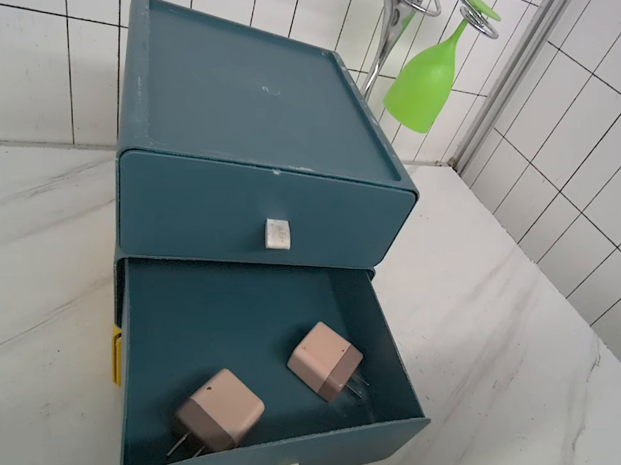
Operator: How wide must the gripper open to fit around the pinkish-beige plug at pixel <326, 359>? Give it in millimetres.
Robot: approx. 49 mm
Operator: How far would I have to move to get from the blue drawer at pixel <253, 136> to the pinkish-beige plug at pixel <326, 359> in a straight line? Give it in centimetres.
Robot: approx. 17 cm
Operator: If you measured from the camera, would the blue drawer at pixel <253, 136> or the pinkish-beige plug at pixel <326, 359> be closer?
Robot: the blue drawer
